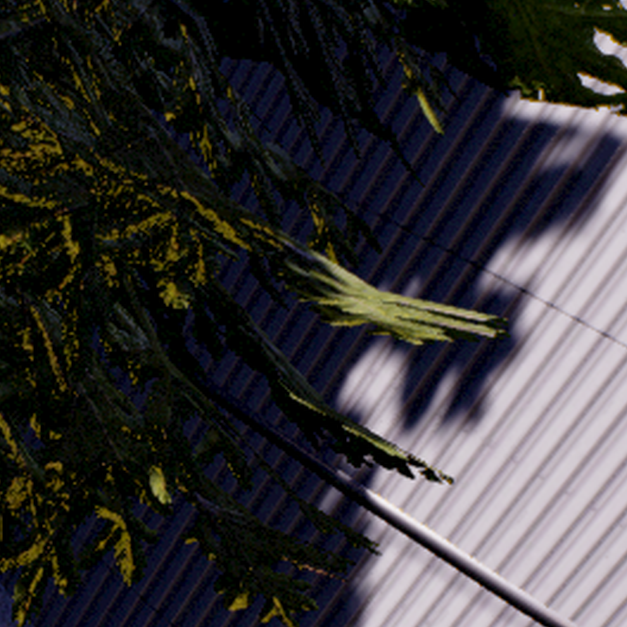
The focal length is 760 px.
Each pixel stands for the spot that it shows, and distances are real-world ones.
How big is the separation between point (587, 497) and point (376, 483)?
1.33m

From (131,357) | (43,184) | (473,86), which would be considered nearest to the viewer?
(43,184)

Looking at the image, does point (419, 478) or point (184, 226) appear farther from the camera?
point (419, 478)

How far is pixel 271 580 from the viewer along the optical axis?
194 inches

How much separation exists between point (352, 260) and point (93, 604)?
3.61 meters

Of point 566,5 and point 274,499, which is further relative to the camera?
point 274,499

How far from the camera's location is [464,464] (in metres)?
5.56

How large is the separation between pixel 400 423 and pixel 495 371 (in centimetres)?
70

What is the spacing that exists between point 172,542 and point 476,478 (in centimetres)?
239

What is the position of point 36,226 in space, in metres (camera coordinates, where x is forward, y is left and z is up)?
(3.14, 1.18, 0.37)

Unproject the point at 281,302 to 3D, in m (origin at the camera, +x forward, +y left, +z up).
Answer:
(5.99, 0.28, 0.06)

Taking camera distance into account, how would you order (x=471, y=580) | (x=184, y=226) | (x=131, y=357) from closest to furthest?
1. (x=184, y=226)
2. (x=131, y=357)
3. (x=471, y=580)

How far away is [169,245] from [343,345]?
2577mm

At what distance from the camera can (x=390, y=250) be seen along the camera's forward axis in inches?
230

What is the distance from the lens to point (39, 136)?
11.6 ft

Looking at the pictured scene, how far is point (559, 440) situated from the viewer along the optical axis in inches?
216

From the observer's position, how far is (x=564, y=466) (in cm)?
546

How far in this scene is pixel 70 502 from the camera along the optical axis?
175 inches

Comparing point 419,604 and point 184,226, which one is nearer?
point 184,226

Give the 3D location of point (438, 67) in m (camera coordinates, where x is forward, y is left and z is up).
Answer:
(5.95, -0.77, 1.64)

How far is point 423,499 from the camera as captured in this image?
5.58 metres

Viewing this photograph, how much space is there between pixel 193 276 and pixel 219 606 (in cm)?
337

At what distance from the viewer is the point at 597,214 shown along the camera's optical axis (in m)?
5.55
